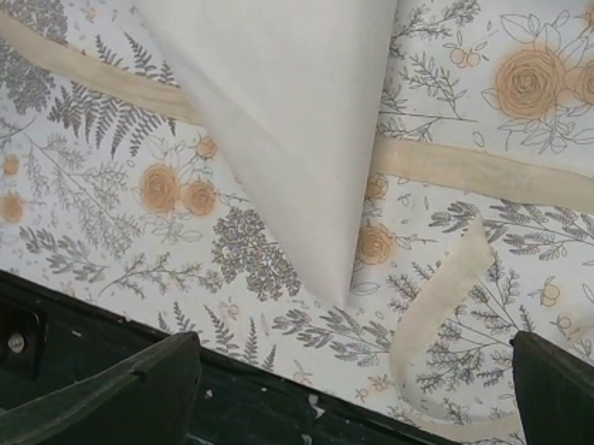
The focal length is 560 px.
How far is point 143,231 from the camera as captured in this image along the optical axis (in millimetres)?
474

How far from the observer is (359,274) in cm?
38.4

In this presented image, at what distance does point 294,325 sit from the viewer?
16.08 inches

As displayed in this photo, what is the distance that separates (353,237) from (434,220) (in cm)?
5.4

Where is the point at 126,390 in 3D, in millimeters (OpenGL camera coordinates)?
(-31, -31, -104)

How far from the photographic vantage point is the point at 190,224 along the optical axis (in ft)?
1.48

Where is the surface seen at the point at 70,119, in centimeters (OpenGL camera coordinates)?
(-19.3, 8.7, -50.9)

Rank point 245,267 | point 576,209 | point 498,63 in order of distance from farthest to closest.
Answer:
point 245,267 > point 498,63 > point 576,209

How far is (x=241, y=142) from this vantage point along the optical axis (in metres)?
0.38

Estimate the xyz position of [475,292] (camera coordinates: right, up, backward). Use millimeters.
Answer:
(114, -45, -346)

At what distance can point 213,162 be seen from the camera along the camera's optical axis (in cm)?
44.0

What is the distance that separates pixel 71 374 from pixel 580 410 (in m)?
0.51

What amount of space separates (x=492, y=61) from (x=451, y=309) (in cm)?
15.8

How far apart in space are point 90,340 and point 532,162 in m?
0.40

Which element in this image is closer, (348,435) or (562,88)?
(562,88)

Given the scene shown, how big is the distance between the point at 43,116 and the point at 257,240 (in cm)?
24.2

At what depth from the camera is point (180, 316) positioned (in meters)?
0.46

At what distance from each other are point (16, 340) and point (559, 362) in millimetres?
547

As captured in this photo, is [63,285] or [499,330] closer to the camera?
[499,330]

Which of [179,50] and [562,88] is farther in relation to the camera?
[179,50]

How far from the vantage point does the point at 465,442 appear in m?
0.35

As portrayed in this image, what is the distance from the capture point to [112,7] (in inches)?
19.03

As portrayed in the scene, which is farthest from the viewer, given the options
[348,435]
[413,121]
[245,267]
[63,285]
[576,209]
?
[63,285]
